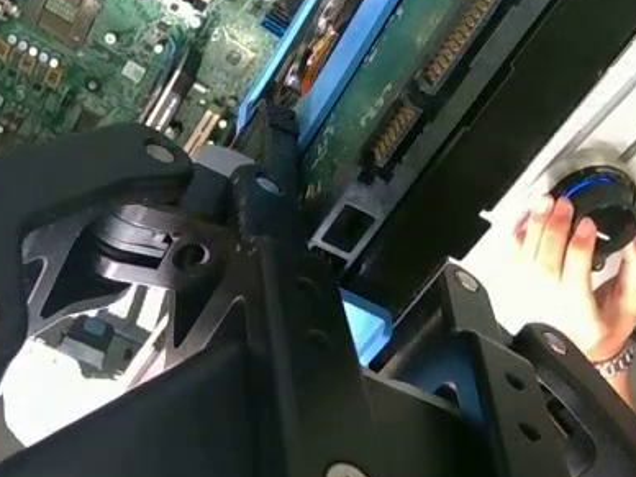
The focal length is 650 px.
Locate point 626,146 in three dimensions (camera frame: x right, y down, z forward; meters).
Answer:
(0.227, -0.068, 0.484)

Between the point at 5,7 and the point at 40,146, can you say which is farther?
the point at 5,7

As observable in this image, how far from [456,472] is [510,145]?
0.06m

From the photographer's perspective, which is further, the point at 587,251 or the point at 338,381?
the point at 587,251

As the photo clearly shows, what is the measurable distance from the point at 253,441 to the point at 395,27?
0.291ft

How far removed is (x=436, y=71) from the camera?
112 mm

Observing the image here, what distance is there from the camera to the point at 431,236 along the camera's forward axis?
126 mm

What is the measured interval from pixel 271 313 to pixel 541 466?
38 mm

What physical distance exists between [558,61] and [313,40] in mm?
86

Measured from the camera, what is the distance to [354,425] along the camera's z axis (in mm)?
72

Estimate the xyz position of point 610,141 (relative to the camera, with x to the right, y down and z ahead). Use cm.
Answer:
(21.4, -7.1, 48.1)

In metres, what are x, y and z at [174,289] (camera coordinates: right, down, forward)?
(-0.024, 0.008, 0.109)

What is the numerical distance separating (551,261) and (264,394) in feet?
1.40

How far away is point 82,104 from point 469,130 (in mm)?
381

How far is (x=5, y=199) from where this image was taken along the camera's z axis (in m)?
0.08

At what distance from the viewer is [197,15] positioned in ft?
1.33

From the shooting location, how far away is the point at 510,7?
0.346 ft

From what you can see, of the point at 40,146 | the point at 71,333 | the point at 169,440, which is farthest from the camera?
the point at 71,333

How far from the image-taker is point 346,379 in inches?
3.09

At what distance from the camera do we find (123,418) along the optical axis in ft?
0.22

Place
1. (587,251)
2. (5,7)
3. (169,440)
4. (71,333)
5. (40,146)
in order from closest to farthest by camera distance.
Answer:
1. (169,440)
2. (40,146)
3. (71,333)
4. (5,7)
5. (587,251)

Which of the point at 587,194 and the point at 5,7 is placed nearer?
the point at 5,7

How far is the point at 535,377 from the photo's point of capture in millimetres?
100
